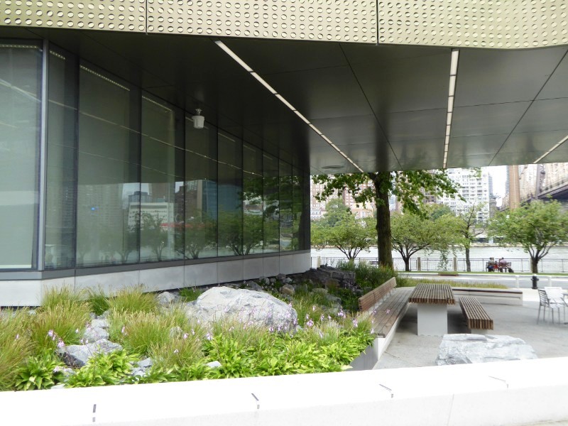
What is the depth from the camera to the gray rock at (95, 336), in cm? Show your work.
Opposite edges: (83, 336), (108, 334)
Actual size across the view ≈ 30.1 cm
Apparent size = sqrt((108 - 83)^2 + (336 - 334)^2) = 25 px
Focal length ≈ 470 px
Depth = focal length * actual size / apparent size = 470 * 30.1 / 25 = 565.9 cm
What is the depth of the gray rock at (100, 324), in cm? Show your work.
Opposite edges: (90, 323), (108, 325)
Actual size across the view ≈ 23.9 cm
Apparent size = sqrt((108 - 90)^2 + (325 - 323)^2) = 18 px
Depth = focal length * actual size / apparent size = 470 * 23.9 / 18 = 624.1 cm
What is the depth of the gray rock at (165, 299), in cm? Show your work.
Opposite edges: (156, 298), (175, 298)
Actual size across the view ≈ 34.7 cm
Apparent size = 175 - 156 = 19 px
Depth = focal length * actual size / apparent size = 470 * 34.7 / 19 = 858.4 cm
